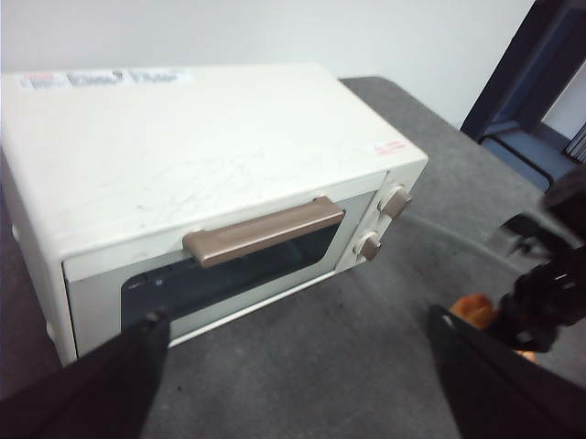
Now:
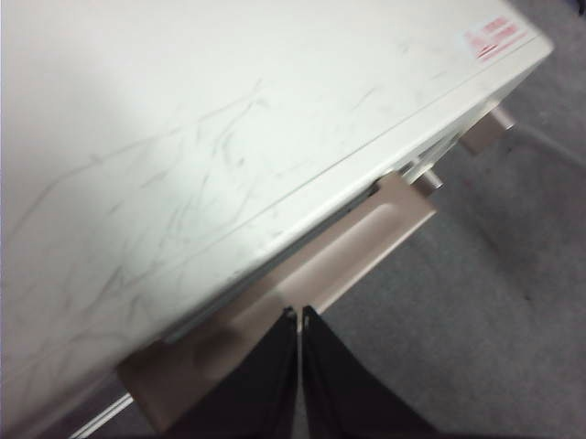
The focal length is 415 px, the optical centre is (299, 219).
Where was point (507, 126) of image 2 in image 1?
[408, 199]
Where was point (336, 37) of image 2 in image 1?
[301, 138]
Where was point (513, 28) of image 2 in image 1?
[403, 146]
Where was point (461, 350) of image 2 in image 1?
[405, 379]
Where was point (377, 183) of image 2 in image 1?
[315, 199]
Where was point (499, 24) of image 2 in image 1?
[395, 143]
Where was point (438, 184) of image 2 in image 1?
[380, 245]
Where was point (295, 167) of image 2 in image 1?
[271, 178]
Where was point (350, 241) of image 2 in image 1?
[296, 216]
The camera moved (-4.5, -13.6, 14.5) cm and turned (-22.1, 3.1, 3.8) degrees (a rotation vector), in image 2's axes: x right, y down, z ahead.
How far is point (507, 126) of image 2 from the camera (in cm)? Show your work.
Match in image 1: (408, 199)
Lens distortion: small
Without the rotation = (408, 199) rotated by (22.1, -3.1, -3.8) degrees = (387, 21)
Shift in x = 387 - 507 = -120 px
Pixels from centre = 387 - 299 = 88 px
Depth = (focal length · move right - pixels from centre · move ahead) / shift = (415 · (-4.5) - 88 · 14.5) / (-120) = (-1867.5 - 1276) / (-120) = -3143.5 / (-120) = 26.2 cm
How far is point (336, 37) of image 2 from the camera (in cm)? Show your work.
Match in image 1: (301, 138)
Lens distortion: small
Without the rotation = (301, 138) rotated by (22.1, -3.1, -3.8) degrees = (264, -51)
Shift in y = -51 - 37 = -88 px
Pixels from centre = -51 - 219 = -270 px
Depth = (focal length · move down - pixels from centre · move ahead) / shift = (415 · (-13.6) - (-270) · 14.5) / (-88) = (-5644 - (-3915)) / (-88) = -1729 / (-88) = 19.6 cm
